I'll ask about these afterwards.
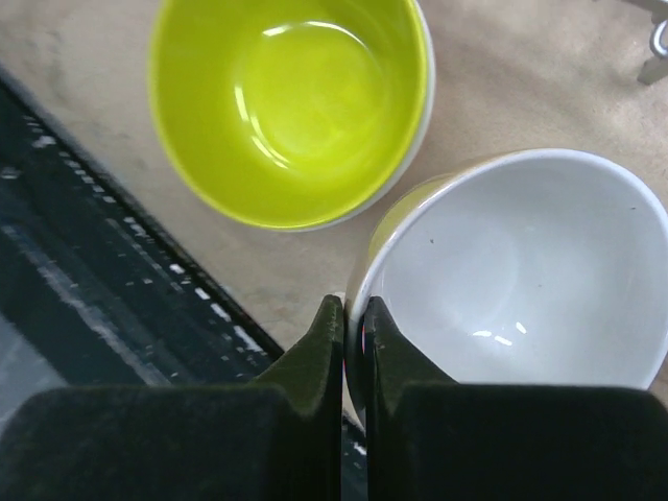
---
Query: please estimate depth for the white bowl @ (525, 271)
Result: 178 mm
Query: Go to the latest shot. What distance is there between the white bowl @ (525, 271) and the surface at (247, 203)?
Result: 118 mm
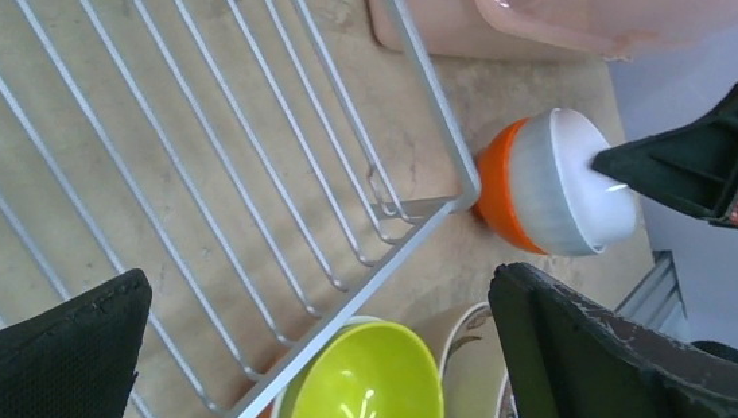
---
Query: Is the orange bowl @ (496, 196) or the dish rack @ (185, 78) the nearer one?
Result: the dish rack
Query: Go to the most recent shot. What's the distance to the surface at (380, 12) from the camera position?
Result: 411 mm
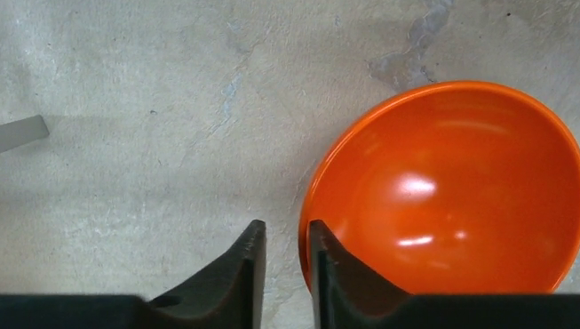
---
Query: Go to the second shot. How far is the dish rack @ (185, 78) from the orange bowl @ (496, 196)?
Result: 247 mm
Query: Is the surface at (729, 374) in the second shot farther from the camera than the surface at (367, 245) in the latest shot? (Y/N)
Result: N
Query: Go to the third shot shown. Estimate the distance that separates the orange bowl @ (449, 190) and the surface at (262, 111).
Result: 93 mm
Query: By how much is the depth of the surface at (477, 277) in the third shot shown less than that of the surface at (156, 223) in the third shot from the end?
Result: 98 mm
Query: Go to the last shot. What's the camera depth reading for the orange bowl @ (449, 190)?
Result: 172 mm
